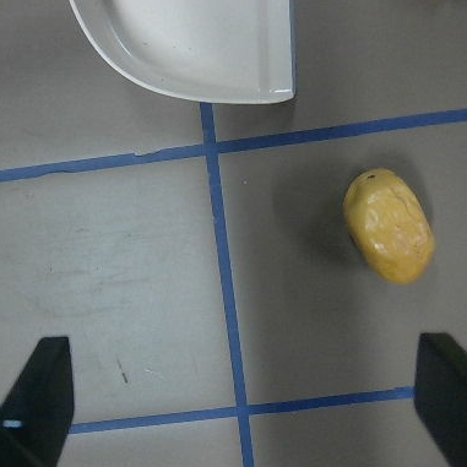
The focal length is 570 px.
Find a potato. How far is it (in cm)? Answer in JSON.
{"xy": [387, 226], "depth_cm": 43.1}
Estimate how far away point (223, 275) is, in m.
0.49
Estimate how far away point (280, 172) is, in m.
0.48
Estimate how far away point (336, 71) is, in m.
0.47
